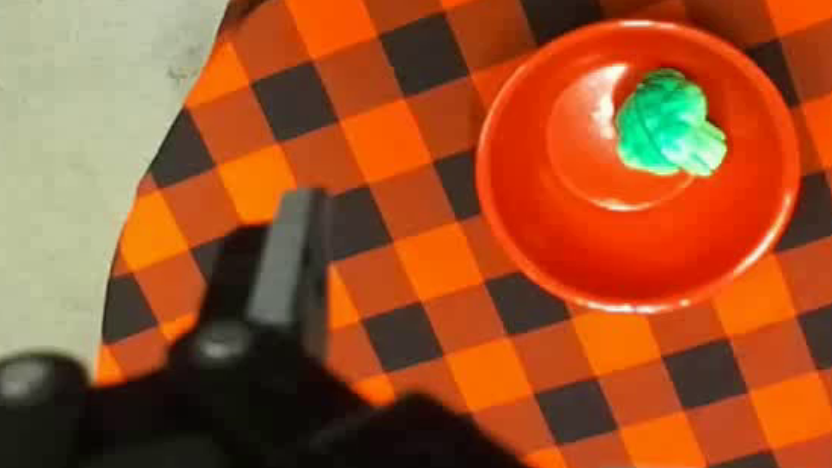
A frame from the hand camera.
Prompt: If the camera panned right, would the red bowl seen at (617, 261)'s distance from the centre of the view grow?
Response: No

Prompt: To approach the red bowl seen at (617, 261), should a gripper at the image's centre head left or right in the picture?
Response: Right

